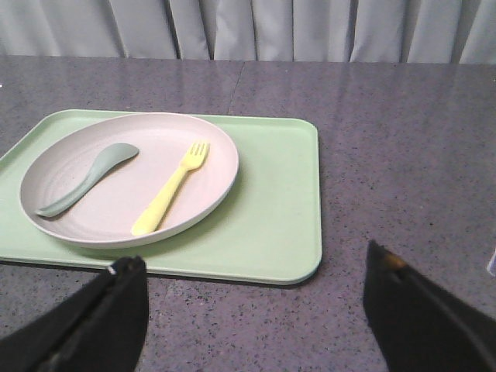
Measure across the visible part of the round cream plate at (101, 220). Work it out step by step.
True size ≈ 21.6 cm
Edges: (22, 207), (237, 154)
Size in pixels = √((237 − 22)² + (207 − 154)²) = 221 px
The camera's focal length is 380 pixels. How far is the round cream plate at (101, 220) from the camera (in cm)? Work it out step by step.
Depth = focal length × true size / size in pixels = 380 × 21.6 / 221 = 37.1 cm
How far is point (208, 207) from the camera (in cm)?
35.5
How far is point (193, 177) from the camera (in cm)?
43.6
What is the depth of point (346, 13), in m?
0.668
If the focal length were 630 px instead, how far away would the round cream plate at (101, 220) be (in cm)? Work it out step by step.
Depth = focal length × true size / size in pixels = 630 × 21.6 / 221 = 61.6 cm
